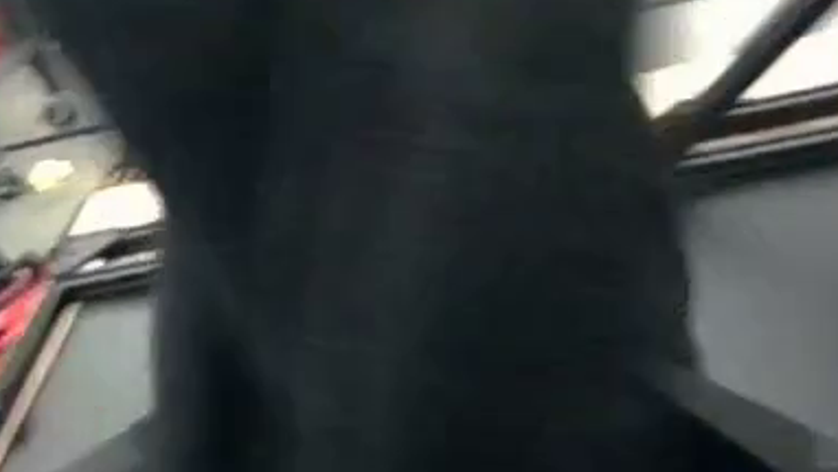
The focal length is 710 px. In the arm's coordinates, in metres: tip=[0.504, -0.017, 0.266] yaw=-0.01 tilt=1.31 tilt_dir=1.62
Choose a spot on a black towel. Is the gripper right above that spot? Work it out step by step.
Black towel: pixel (420, 240)
Going straight down, the gripper lands: below the image
Gap right in the image ≈ 0.004 m
Gap up in the image ≈ -0.025 m (as if seen from straight overhead; perspective puts the point's pixel above the landing spot)
Image right, in the arm's axes = (cos(yaw), sin(yaw)) = (cos(-0.01), sin(-0.01)) = (1.000, -0.010)
Image up, in the arm's axes = (-sin(yaw), cos(yaw)) = (0.010, 1.000)
Move = gap right × image right + gap up × image up = 0.004 × (1.000, -0.010) + (-0.025) × (0.010, 1.000) = (0.004, -0.025) m
Target = tip + move = (0.504, -0.017) + (0.004, -0.025) = (0.508, -0.042) m
Distance to move = √(0.004² + (-0.025)²) = 0.025 m
Lined up (within 0.02 m)? 0.025 ≥ 0.02, so no
